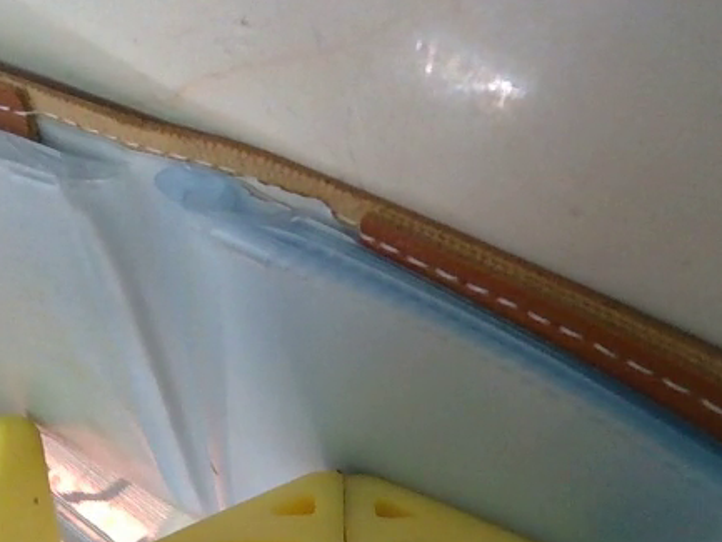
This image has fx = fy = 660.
How far does the point at (197, 454) lie from the point of view of this shot?
A: 110 mm B: 54 mm C: 227 mm
A: 110 mm
How far does the point at (355, 244) lie from the point of view of this shot?
A: 65 mm B: 163 mm C: 103 mm
A: 65 mm
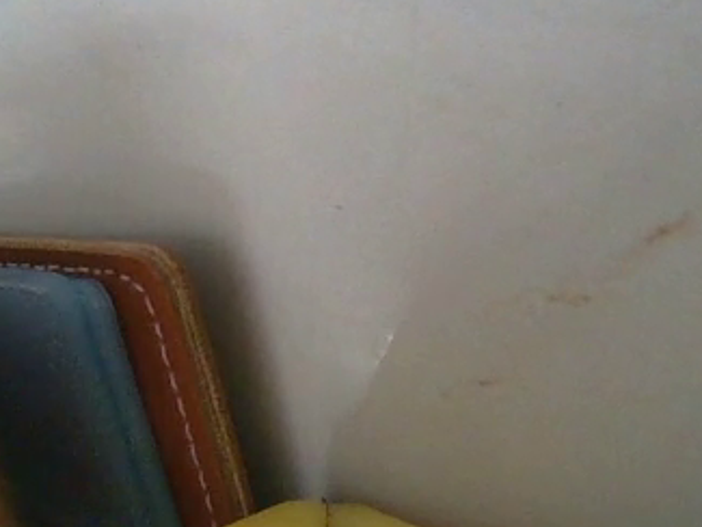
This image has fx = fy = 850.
How far does the point at (467, 100) lie from the point of view of this shot?
A: 35 mm B: 68 mm C: 18 mm
B: 68 mm
How far does the point at (279, 322) lie from the point of view of this shot?
A: 236 mm B: 53 mm C: 143 mm D: 87 mm
D: 87 mm
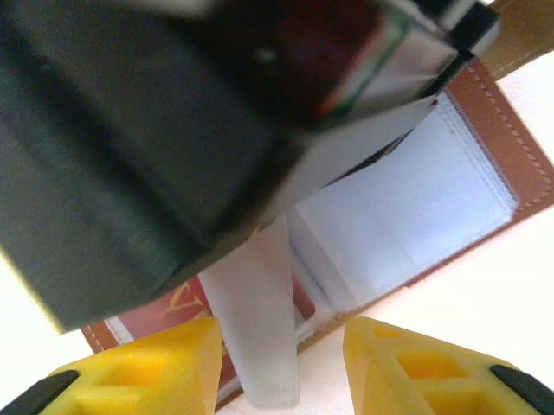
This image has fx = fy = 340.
How far does the point at (485, 276) lie from the point of view of this shot?
A: 64 mm B: 122 mm
B: 122 mm
How far does the point at (399, 342) lie from the point of view of this shot?
A: 39 mm B: 73 mm
B: 73 mm
